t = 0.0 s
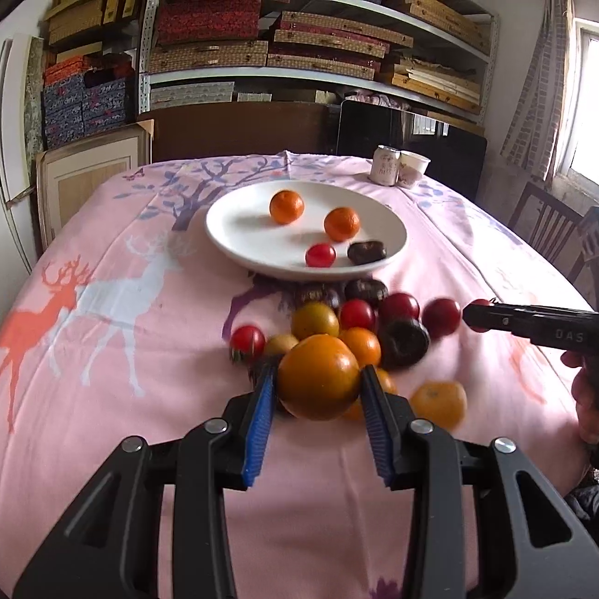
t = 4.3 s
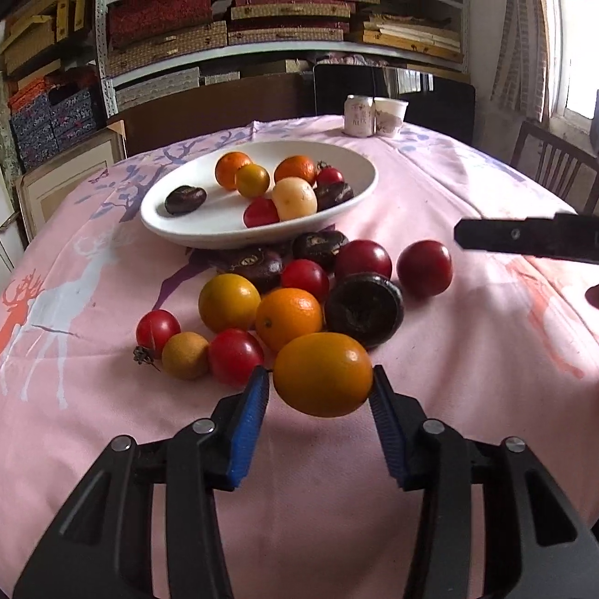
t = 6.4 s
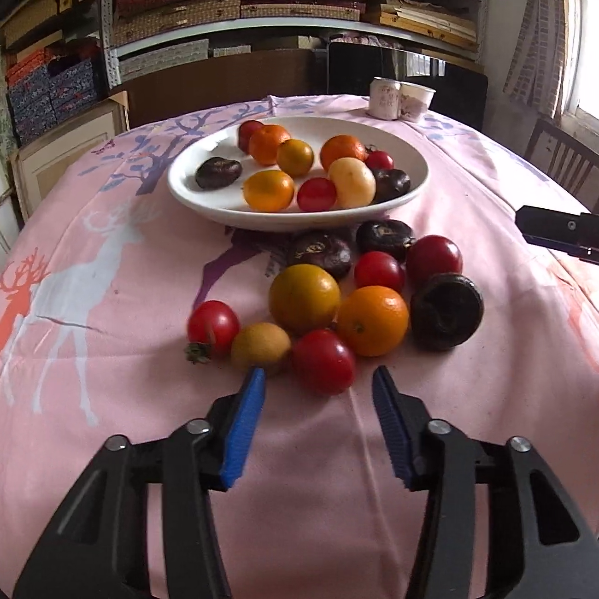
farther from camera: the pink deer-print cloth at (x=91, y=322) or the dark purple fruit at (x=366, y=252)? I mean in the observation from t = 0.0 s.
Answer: the dark purple fruit
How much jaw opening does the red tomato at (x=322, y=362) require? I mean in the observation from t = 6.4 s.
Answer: 31 mm
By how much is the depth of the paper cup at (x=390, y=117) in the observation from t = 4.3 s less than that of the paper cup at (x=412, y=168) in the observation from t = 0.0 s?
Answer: 98 mm
